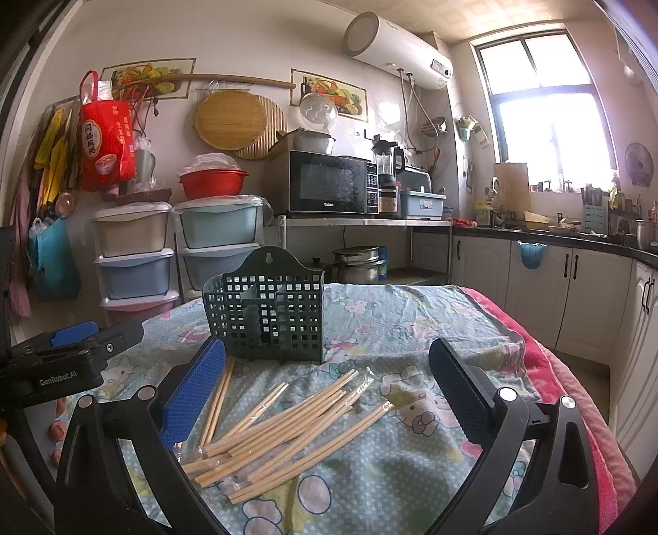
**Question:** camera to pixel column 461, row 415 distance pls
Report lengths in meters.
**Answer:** 0.069

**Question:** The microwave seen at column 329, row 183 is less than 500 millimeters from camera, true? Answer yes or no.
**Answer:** no

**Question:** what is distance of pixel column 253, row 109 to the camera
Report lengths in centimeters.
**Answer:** 108.7

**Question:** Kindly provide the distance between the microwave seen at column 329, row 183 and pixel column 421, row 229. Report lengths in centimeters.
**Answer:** 98.2

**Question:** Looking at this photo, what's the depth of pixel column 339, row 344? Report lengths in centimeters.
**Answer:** 39.5

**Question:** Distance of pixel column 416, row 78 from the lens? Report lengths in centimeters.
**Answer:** 141.6

